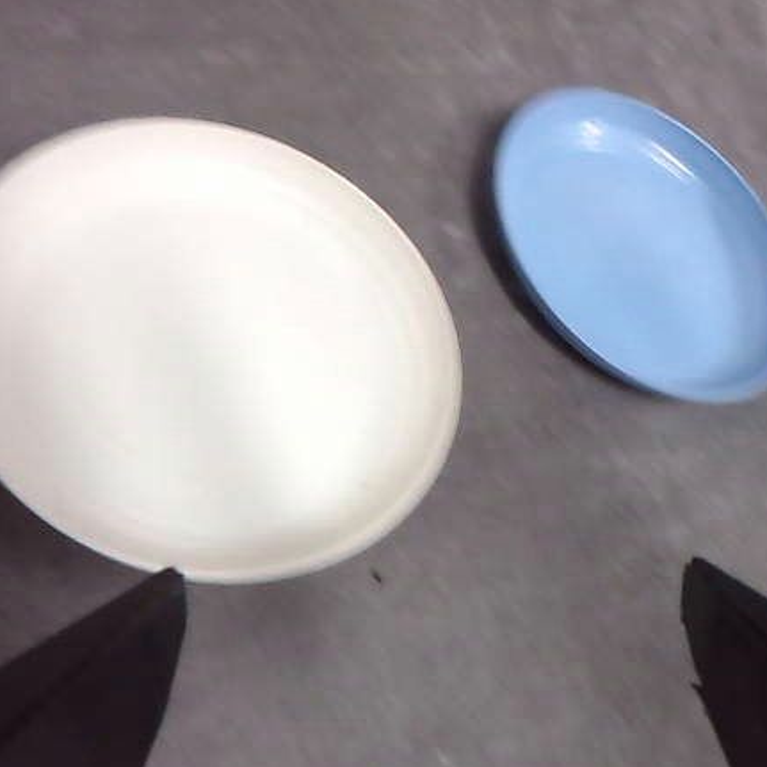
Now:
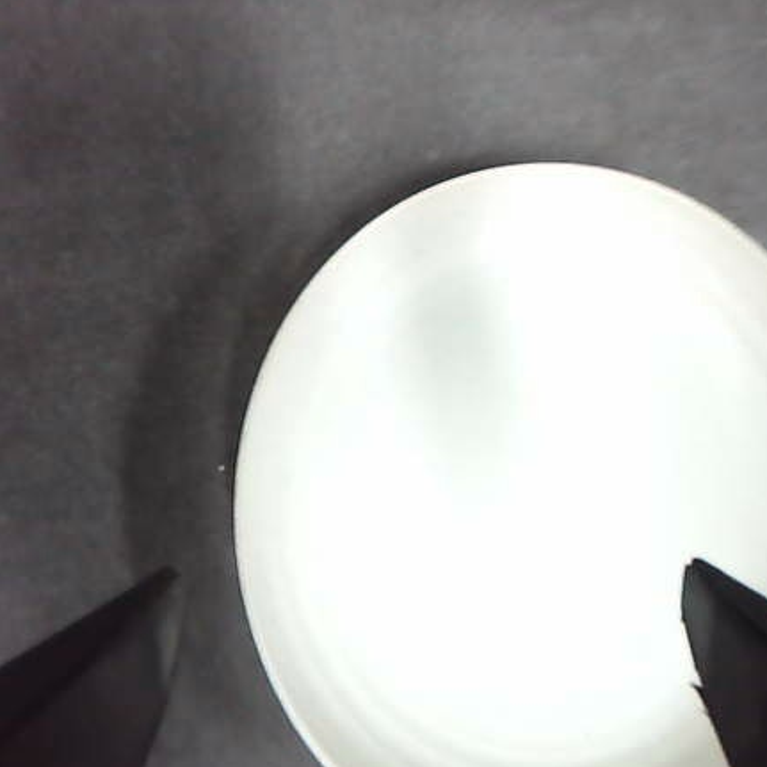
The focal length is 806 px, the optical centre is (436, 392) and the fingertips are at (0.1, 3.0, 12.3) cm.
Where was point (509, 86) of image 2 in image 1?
[143, 95]
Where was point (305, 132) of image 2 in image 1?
out of view
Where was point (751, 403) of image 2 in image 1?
[358, 280]
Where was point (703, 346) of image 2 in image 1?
[317, 246]
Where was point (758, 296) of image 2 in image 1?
[348, 209]
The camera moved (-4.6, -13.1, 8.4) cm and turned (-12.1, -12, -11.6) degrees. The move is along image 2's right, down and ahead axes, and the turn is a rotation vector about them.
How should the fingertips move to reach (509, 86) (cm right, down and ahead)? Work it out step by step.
Same point in image 1: (143, 95)
Lens distortion: small
Corrected for the turn = (143, 95) rotated by (12.1, 12, 11.6) degrees = (387, -139)
Shift in y = -139 - 86 = -225 px
Pixels from centre = -139 - 392 = -531 px
Depth = (focal length * move down - pixels from centre * move ahead) / shift = (806 * (-13.1) - (-531) * 8.4) / (-225) = (-10558.6 - (-4460.4)) / (-225) = -6098.2 / (-225) = 27.1 cm
Right of the camera = (x - centre x) * depth / focal length = (509 - 436) * 27.1 / 806 = 2.5 cm
Down from the camera = (y - centre y) * depth / focal length = (86 - 392) * 27.1 / 806 = -10.3 cm
Offset = (right, down, depth) - fingertips = (2.5, -10.3, 27.1) - (0.1, 3.0, 12.3) = (2.4, -13.3, 14.8) cm
Between the fingers? no
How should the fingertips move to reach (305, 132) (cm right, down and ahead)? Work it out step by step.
Same point in image 1: out of view, so can't triangulate
Depth by eye: about 25.5 cm
Right of the camera = (x - centre x) * depth / focal length = (305 - 436) * 25.5 / 806 = -4.1 cm
Down from the camera = (y - centre y) * depth / focal length = (132 - 392) * 25.5 / 806 = -8.2 cm
Offset = (right, down, depth) - fingertips = (-4.1, -8.2, 25.5) - (0.1, 3.0, 12.3) = (-4.2, -11.2, 13.2) cm
Between the fingers? no
